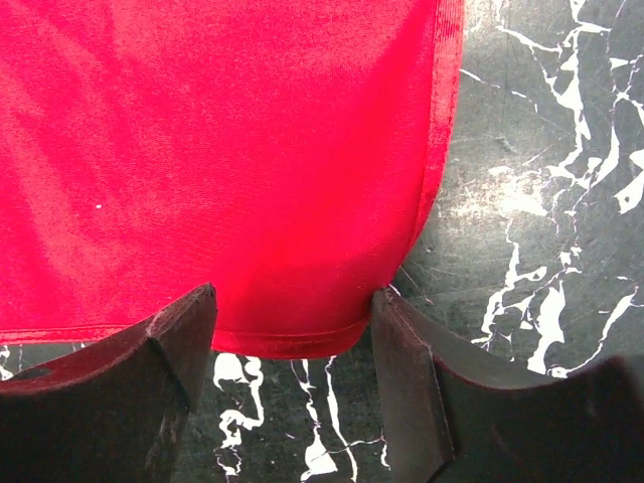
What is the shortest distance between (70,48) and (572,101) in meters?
0.172

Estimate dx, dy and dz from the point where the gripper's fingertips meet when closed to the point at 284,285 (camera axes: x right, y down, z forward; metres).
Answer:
(-0.004, -0.002, 0.020)

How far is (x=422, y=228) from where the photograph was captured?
158 mm

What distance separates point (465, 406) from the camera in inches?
2.34

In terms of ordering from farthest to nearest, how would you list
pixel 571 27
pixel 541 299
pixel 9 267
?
pixel 9 267
pixel 541 299
pixel 571 27

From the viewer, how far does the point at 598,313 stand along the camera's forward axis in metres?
0.164

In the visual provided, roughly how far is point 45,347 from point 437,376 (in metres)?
0.195

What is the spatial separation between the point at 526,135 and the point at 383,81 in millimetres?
51

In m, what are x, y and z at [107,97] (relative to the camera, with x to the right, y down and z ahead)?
(-0.078, -0.053, 0.157)

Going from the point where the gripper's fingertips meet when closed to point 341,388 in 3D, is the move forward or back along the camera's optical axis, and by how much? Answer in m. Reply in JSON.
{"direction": "forward", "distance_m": 0.038}

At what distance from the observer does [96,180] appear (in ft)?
0.551

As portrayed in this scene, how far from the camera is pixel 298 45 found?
143mm

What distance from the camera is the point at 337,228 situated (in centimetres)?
15.9

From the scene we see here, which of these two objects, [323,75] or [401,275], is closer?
[323,75]

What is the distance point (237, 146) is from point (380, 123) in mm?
51

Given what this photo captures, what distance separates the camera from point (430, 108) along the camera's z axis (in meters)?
0.141

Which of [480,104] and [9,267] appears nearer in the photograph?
[480,104]

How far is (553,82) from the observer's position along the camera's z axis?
0.460 ft

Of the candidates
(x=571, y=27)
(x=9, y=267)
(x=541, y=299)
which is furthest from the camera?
(x=9, y=267)

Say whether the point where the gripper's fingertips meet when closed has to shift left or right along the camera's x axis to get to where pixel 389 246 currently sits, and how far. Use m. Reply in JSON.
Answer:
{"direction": "right", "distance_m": 0.035}

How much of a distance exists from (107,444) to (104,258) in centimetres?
12.7

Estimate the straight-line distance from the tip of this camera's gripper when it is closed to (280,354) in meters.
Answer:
0.038

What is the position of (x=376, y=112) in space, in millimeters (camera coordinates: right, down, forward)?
(18, -43, 145)

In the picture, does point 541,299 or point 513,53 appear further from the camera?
point 541,299

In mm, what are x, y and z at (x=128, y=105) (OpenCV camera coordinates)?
(-71, -50, 157)

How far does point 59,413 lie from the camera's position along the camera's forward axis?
2.15 inches

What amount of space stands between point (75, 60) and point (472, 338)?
0.594 ft
